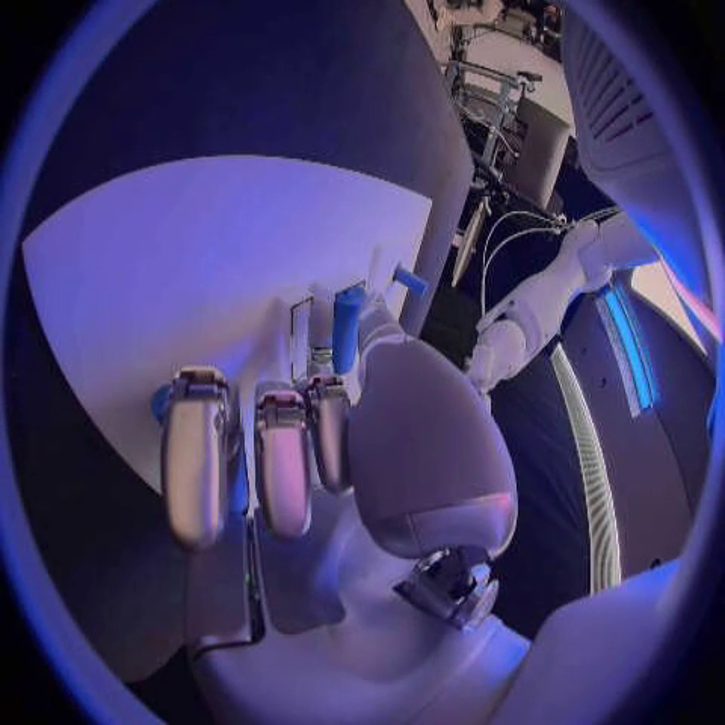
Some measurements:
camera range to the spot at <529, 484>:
37.6 inches
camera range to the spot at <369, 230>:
6.6 inches
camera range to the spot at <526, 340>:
11.9 inches
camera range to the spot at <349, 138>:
4.1 inches
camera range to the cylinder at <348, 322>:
5.8 inches
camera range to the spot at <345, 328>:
5.9 inches
